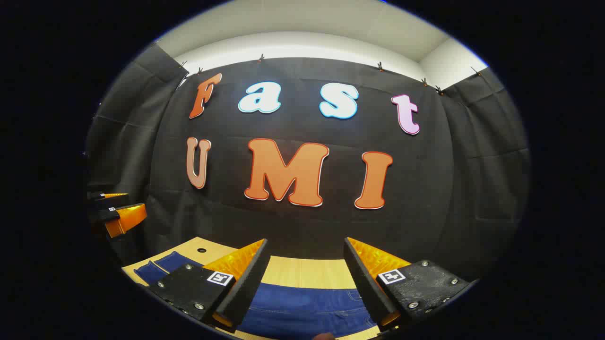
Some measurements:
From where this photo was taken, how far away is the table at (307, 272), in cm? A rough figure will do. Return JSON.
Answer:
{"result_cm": 60}
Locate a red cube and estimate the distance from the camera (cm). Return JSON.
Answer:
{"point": null, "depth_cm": null}
